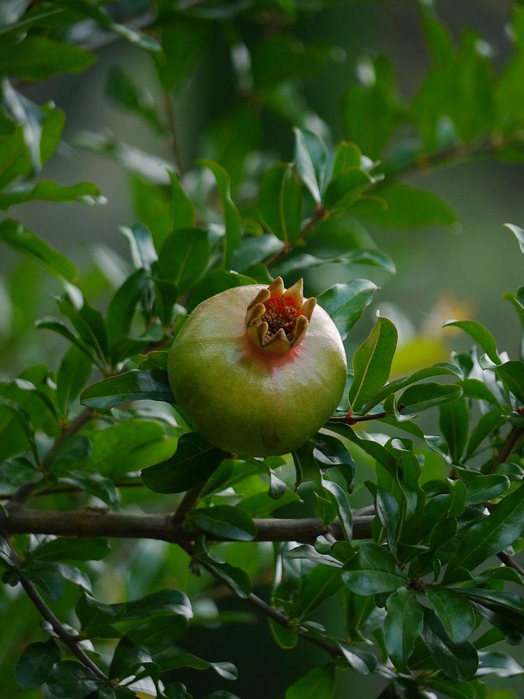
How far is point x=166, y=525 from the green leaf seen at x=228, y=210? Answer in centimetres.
Roughly 14.3 centimeters in a straight line.
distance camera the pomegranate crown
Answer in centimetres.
The depth is 46.5 centimeters.
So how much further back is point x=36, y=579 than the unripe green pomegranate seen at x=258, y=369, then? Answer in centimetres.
Point x=36, y=579 sits 8.8 centimeters further back.
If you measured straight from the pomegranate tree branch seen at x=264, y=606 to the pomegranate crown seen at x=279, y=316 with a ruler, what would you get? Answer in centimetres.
~14.5 centimeters
